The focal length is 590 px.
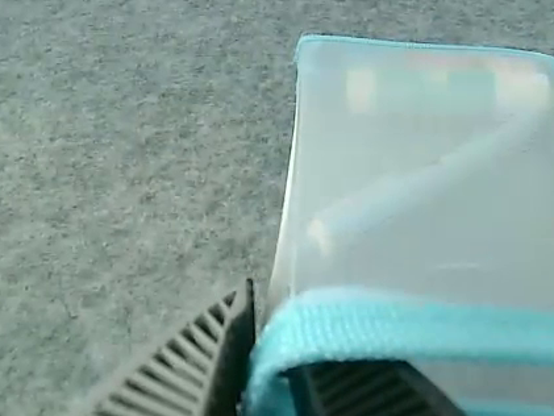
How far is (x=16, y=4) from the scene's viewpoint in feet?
1.036

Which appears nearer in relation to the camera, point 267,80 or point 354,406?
point 354,406

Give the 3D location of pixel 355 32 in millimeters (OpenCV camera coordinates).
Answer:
(37, -83, 276)

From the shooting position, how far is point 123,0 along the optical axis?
30.6cm

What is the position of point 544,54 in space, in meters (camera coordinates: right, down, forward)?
(0.119, -0.068, 0.257)

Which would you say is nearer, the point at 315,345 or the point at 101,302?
the point at 315,345

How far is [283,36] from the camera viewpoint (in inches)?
10.92

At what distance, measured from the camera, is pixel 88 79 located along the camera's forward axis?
0.277 metres

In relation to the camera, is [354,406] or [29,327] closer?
[354,406]

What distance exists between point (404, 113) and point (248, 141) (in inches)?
2.54

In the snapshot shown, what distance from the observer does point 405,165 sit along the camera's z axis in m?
0.217

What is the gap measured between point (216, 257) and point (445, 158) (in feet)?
0.301

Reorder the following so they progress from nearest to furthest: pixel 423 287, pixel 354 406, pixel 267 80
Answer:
pixel 354 406 < pixel 423 287 < pixel 267 80

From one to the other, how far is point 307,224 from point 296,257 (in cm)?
1.6

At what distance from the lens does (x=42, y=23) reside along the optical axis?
30.4 cm

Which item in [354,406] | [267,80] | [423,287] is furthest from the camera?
[267,80]

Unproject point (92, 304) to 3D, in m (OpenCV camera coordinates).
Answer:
(-0.064, 0.034, 0.212)

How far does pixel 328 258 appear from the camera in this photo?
0.650 feet

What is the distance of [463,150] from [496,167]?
1.4cm

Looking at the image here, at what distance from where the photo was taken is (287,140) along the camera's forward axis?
24.1 centimetres

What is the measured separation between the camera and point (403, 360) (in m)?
0.100

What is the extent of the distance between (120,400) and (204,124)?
0.174 m
